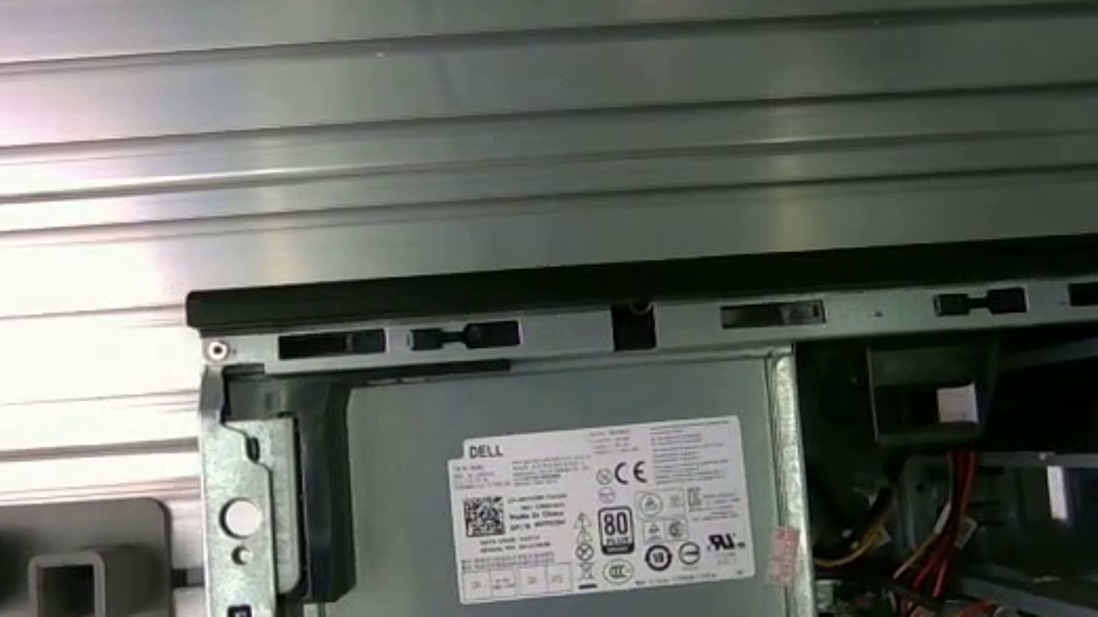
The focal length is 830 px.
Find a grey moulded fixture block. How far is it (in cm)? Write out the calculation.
Location: (108, 582)
Opposite edges: (29, 595), (155, 581)
Size in the image = √((155 - 29)² + (595 - 581)²) = 127 px
Real size ≈ 5.1 cm
Depth = focal length × real size / size in the image = 830 × 5.1 / 127 = 33.3 cm
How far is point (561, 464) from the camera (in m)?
0.217
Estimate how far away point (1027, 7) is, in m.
0.394
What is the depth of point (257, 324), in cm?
20.7
